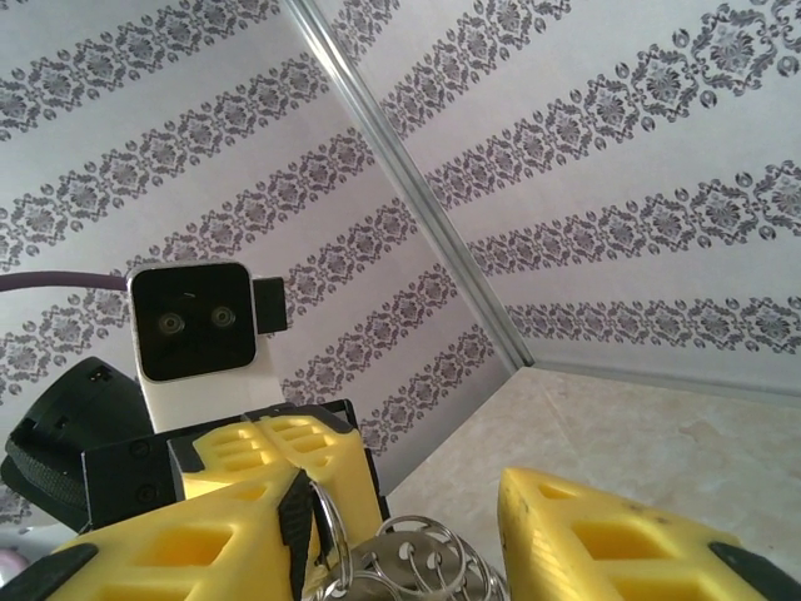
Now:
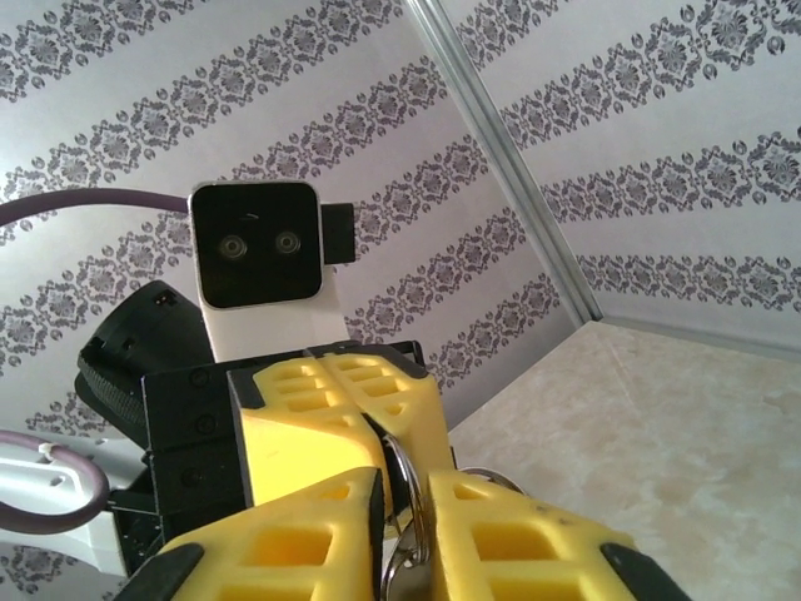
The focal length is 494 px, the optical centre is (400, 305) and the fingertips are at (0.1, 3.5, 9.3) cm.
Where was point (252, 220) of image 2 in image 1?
[189, 299]
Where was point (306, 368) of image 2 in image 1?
[242, 432]
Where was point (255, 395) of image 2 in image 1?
[195, 459]
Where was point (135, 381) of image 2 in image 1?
[71, 459]
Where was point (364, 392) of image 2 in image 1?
[295, 449]
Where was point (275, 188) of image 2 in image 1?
[210, 269]
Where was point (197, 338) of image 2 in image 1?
[135, 411]
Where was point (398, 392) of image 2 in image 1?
[326, 447]
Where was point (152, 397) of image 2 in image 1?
[91, 472]
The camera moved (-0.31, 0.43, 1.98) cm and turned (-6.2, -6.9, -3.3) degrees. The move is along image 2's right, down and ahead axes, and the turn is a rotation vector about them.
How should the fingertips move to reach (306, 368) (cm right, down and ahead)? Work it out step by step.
Same point in image 1: (242, 432)
Lens distortion: small
Corrected for the turn = (242, 432) rotated by (6.2, 6.9, 3.3) degrees = (303, 366)
Disparity in x = 303 - 306 = -3 px, too small to triangulate
Depth by eye ≈ 14.6 cm
Right of the camera = (x - centre x) * depth / focal length = (306 - 400) * 14.6 / 494 = -2.8 cm
Down from the camera = (y - centre y) * depth / focal length = (368 - 305) * 14.6 / 494 = 1.9 cm
Offset = (right, down, depth) - fingertips = (-2.8, 1.9, 14.6) - (0.1, 3.5, 9.3) = (-2.9, -1.6, 5.3) cm
Between the fingers? no
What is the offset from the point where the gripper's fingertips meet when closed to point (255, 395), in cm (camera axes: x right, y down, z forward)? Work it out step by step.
Same point in image 1: (195, 459)
Lens distortion: too large to triangulate
Depth by eye ≈ 12.3 cm
Right of the camera = (x - centre x) * depth / focal length = (255 - 400) * 12.3 / 494 = -3.6 cm
Down from the camera = (y - centre y) * depth / focal length = (395 - 305) * 12.3 / 494 = 2.2 cm
Offset = (right, down, depth) - fingertips = (-3.6, 2.2, 12.3) - (0.1, 3.5, 9.3) = (-3.7, -1.3, 3.0) cm
Between the fingers? no
